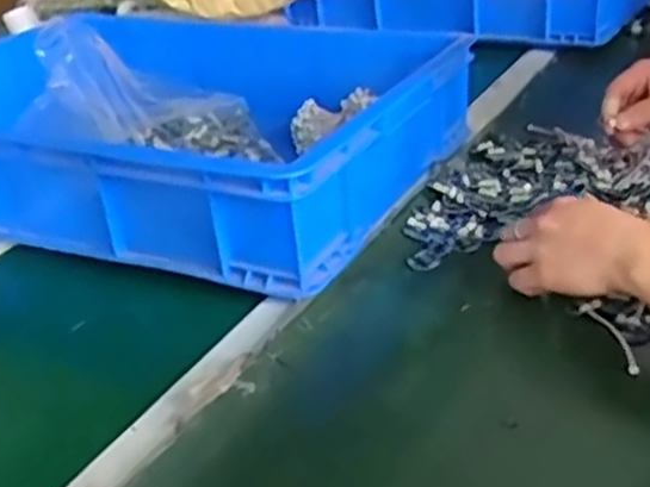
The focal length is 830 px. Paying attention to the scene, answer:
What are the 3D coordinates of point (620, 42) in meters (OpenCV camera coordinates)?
(0.475, -0.323, 1.311)

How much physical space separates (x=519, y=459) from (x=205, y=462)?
19.9 cm

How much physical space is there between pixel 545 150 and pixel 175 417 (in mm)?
546

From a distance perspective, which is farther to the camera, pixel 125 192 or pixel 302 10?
pixel 302 10

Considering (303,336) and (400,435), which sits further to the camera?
(303,336)

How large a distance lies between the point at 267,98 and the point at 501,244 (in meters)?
0.517

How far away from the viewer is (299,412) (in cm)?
57.4

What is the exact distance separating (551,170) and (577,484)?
43.5 centimetres

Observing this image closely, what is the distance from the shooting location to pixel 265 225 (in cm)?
67.3

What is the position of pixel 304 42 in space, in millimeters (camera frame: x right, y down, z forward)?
(-24, -254, 1058)

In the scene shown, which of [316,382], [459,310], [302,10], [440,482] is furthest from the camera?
[302,10]

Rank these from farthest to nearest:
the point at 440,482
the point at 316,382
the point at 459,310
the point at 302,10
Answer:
the point at 302,10 → the point at 459,310 → the point at 316,382 → the point at 440,482

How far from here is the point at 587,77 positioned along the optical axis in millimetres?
1110

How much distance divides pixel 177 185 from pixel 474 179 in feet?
1.078

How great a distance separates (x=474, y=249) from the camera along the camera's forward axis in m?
0.752

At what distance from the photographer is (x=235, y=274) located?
710 millimetres

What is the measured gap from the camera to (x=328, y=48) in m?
1.050

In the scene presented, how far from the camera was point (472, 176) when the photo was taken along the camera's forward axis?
0.867 m

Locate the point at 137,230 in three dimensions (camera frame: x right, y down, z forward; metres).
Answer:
(-0.163, -0.011, 0.744)

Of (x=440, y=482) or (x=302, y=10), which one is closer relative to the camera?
(x=440, y=482)

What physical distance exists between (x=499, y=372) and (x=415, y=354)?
65mm

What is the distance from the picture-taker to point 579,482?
50.4 cm

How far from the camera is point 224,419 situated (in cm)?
56.2
